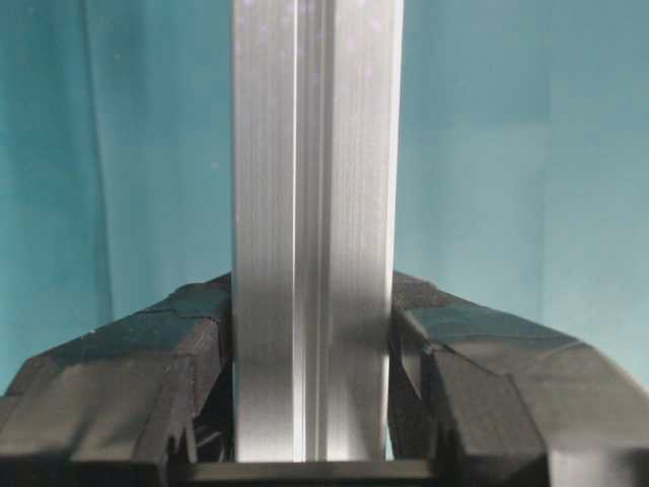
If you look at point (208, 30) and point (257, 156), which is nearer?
point (257, 156)

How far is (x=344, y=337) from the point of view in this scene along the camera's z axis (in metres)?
0.12

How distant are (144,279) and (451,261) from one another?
241 millimetres

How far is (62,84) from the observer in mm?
477

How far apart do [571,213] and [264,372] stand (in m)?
0.43

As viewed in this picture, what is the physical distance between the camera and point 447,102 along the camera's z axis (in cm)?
48.1

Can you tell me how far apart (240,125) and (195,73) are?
0.39m

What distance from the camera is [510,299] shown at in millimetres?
506

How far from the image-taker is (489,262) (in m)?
0.50

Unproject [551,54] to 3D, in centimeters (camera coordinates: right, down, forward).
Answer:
(17.5, -13.6, 47.2)

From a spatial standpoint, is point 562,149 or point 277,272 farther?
point 562,149

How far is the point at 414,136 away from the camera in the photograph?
48.7 centimetres

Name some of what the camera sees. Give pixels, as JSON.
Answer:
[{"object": "rail", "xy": [315, 203]}]

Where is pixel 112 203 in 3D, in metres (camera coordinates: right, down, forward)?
(-0.154, -0.027, 0.496)

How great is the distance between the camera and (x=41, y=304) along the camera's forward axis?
50.5 cm

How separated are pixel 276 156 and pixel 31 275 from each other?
0.44m

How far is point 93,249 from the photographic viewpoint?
1.640 feet
